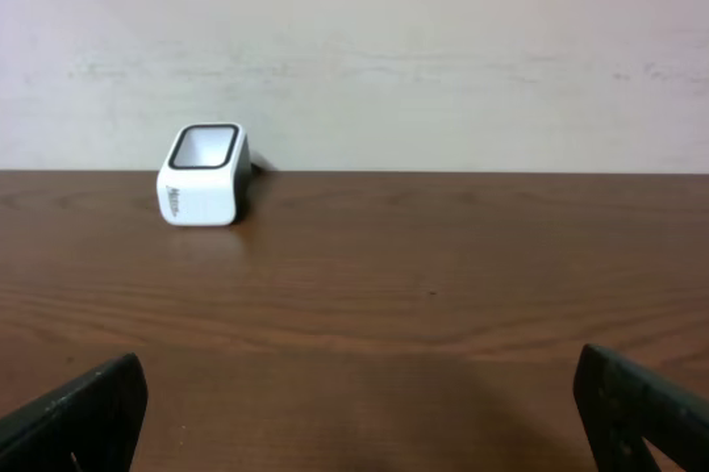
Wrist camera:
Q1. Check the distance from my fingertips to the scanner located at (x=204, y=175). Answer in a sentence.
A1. I estimate 42 cm.

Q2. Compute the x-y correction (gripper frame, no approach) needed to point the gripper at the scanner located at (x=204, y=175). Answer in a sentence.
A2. The gripper should go 16 cm to the left and 6 cm down.

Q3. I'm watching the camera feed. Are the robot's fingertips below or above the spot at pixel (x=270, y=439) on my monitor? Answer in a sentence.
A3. The robot's fingertips appear above the spot at pixel (x=270, y=439) in the photo.

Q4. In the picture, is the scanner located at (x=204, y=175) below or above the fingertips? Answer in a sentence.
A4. The scanner located at (x=204, y=175) appears above the fingertips in the picture.

